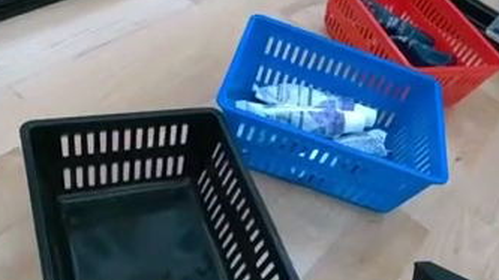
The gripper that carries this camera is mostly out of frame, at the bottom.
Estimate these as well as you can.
Tell me how much farther the gripper must advance to line up with the black basket @ column 162, row 256. Answer: 15.6 cm
For this frame, decide whether the end effector is aligned with the black basket @ column 162, row 256 to within 5 cm. Answer: no
